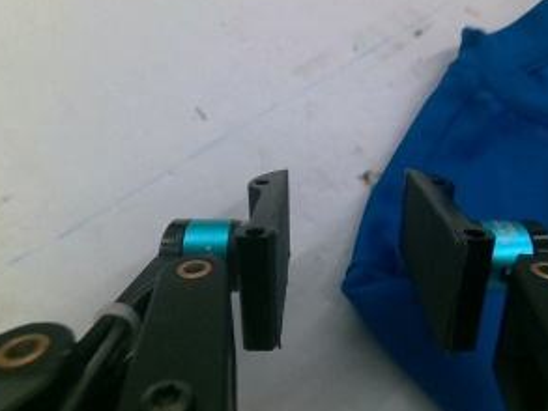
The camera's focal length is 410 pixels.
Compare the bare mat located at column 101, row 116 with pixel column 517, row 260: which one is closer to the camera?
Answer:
pixel column 517, row 260
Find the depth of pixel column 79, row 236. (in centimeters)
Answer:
around 11.5 centimetres
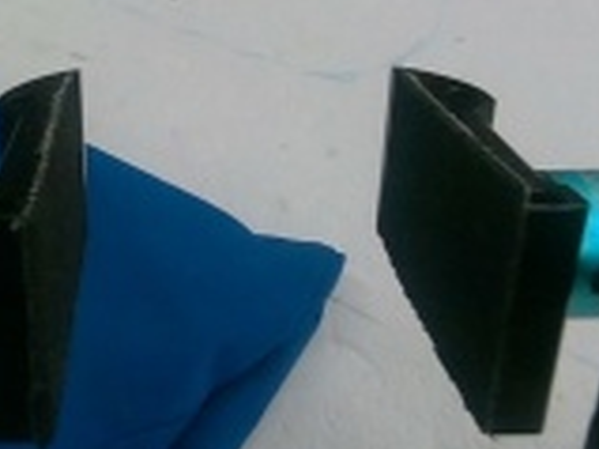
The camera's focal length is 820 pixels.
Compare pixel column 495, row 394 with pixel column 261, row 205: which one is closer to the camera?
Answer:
pixel column 495, row 394
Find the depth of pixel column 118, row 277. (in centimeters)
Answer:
around 18.2 centimetres
